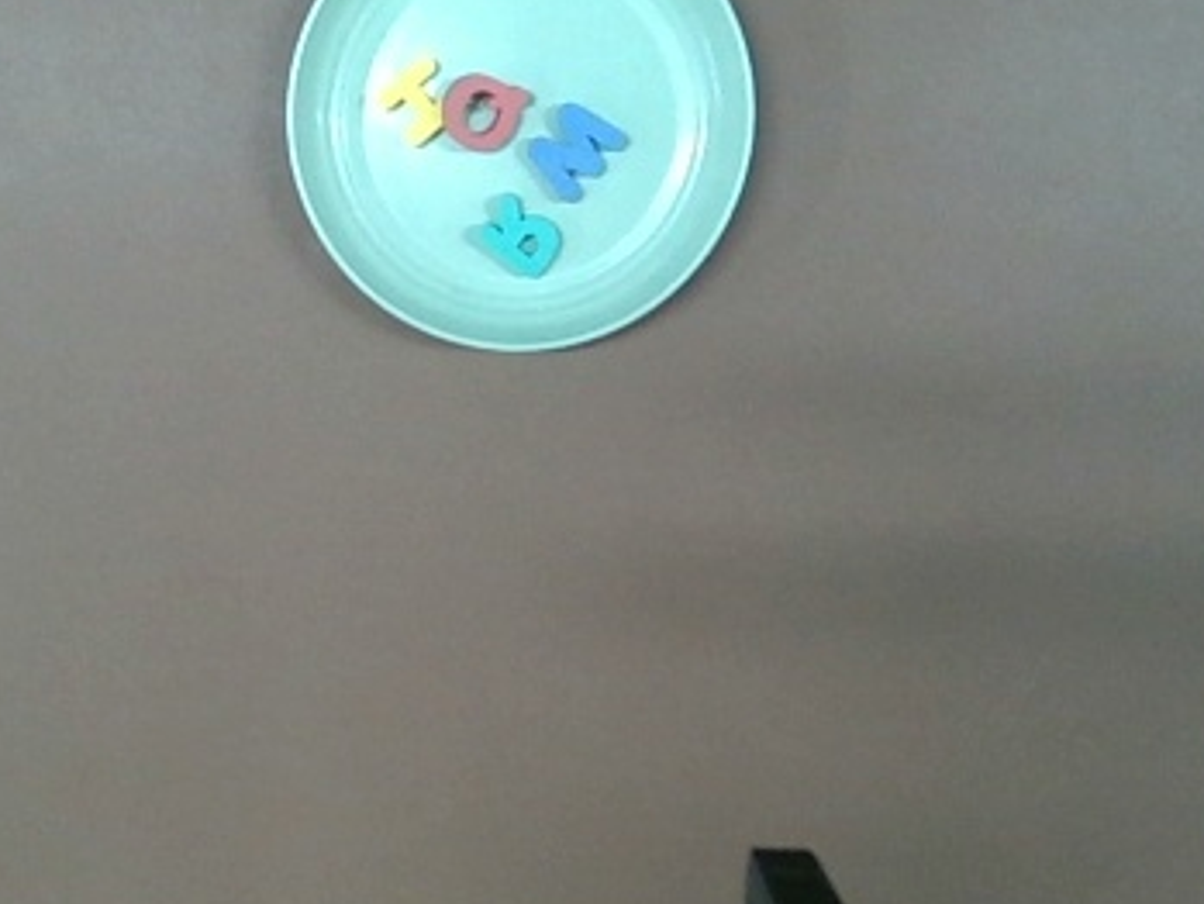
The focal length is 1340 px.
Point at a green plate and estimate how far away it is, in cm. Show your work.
Pixel: (515, 212)
Edge pixels: (288, 113), (753, 113)
Size in pixels = 753 - 288 = 465 px
True size ≈ 19.9 cm
Distance = focal length × true size / size in pixels = 1340 × 19.9 / 465 = 57.3 cm
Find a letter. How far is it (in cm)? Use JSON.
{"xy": [560, 160], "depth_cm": 58.7}
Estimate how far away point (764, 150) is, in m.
0.59
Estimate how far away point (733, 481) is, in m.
0.62
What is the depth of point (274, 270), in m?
0.61
